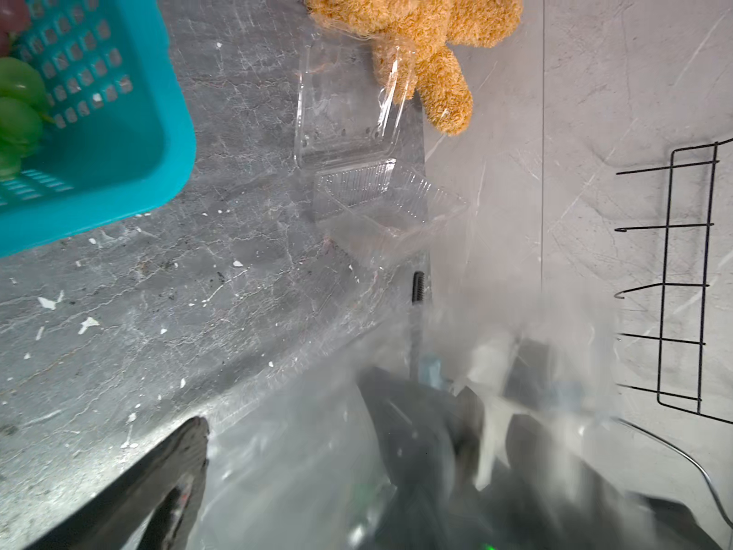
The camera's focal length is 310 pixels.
Q1. If the hand sits mid-frame, which side of it, right or left, has more room to spare because of the teal basket located at 114,60?
A1. Right

Q2. Which border of the image, left or right, is nearer to the teal basket located at 114,60?
A2. Left

